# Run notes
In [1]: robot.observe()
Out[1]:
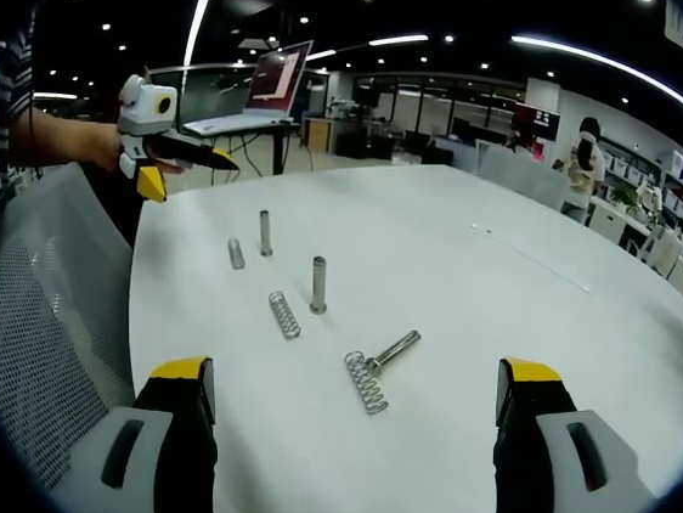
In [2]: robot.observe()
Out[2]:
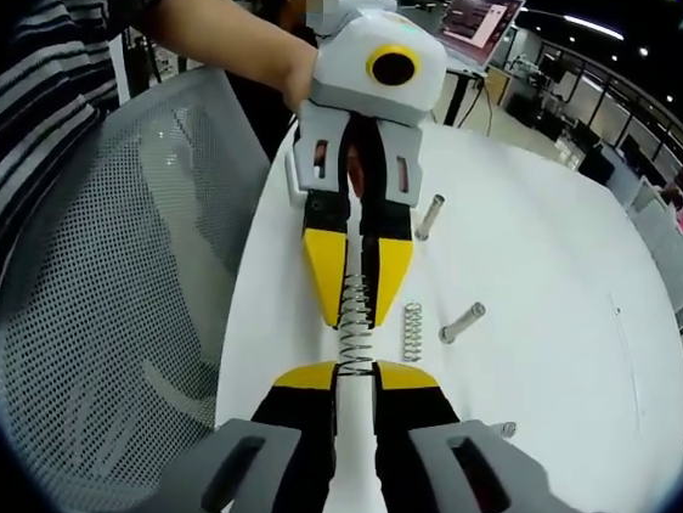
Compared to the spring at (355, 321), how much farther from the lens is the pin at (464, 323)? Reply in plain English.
Around 2.0 inches deeper.
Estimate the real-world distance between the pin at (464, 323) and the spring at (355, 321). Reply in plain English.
Around 4.1 inches, point to point.
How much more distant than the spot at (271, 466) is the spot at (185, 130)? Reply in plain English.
Looks like 6.4 inches.
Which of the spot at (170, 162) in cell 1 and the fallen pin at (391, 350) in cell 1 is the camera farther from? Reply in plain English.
I'd go with the spot at (170, 162) in cell 1.
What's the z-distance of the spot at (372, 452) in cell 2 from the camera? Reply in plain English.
5.8 inches or so.
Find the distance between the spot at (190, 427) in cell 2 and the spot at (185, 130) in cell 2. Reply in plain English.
It comes to 11.2 inches.
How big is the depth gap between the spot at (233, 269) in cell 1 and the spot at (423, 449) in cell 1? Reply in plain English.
6.3 inches more distance.
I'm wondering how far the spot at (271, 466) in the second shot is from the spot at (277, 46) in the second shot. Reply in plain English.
That's roughly 10.4 inches.
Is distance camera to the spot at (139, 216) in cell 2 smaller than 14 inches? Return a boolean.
true
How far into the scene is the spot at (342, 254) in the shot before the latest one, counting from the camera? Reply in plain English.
I'd say 13.6 inches.
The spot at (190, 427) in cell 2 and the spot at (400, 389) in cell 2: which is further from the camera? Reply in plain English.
That would be the spot at (190, 427) in cell 2.
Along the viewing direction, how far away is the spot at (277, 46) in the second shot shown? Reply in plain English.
It's 6.5 inches away.
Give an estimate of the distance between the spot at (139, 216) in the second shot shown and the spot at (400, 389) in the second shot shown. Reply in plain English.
Roughly 8.7 inches in a straight line.
